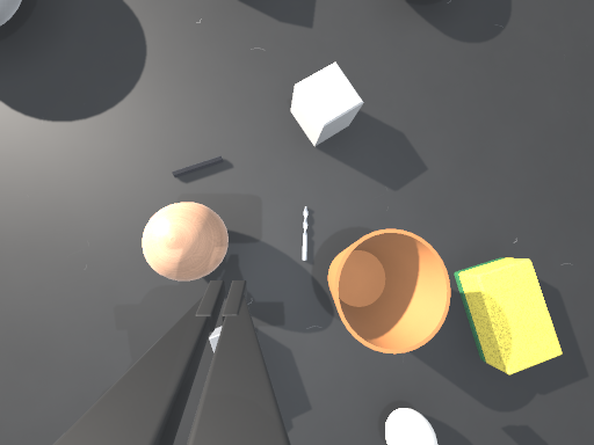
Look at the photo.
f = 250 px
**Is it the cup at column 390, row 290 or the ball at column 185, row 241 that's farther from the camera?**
cup

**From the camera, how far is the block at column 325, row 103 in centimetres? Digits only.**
22.6

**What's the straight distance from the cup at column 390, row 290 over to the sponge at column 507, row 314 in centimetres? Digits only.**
11.1

